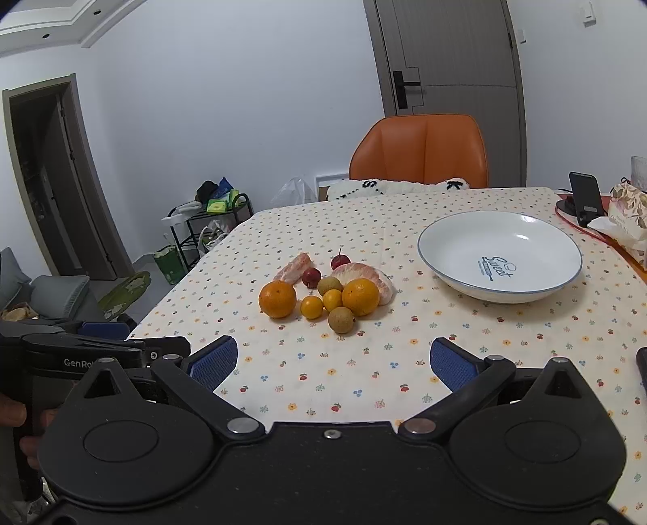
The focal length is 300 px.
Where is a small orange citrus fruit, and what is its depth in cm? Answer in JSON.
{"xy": [277, 298], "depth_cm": 32.3}
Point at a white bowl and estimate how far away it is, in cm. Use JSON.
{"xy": [493, 256], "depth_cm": 35.6}
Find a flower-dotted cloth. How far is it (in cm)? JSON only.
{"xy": [297, 370], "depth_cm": 26.4}
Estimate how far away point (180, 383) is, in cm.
7.1
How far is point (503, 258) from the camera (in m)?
0.346
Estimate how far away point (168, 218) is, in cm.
195.4
